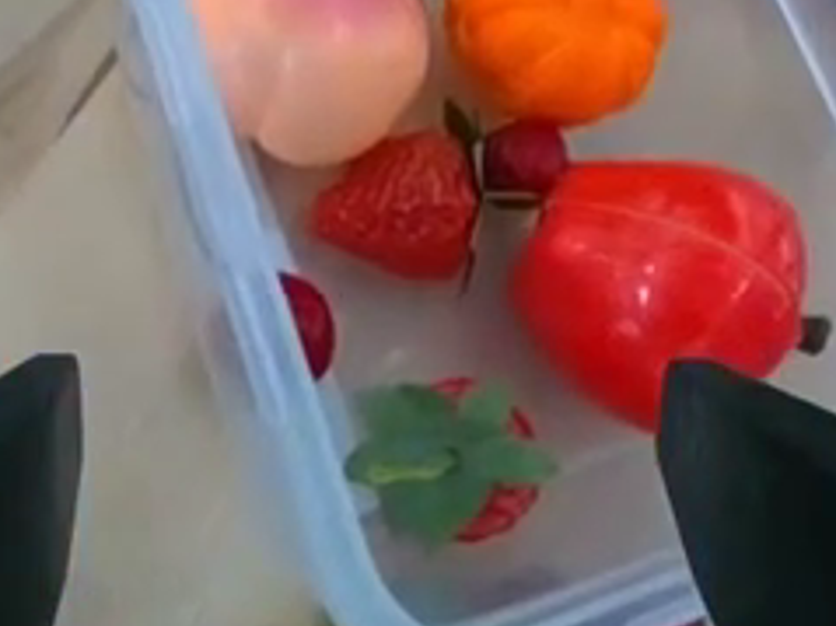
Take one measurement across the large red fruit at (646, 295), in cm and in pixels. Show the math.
Actual size: about 5.8 cm
Endpoints: (512, 295), (802, 295)
Size in pixels = 802 - 512 = 290 px
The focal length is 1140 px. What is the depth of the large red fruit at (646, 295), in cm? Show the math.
Distance = focal length * actual size / size in pixels = 1140 * 5.8 / 290 = 22.8 cm
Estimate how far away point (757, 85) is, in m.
0.34
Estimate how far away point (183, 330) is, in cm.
24.1
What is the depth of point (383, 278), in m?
0.26
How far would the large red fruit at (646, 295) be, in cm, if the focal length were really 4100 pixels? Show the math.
Distance = focal length * actual size / size in pixels = 4100 * 5.8 / 290 = 82.0 cm
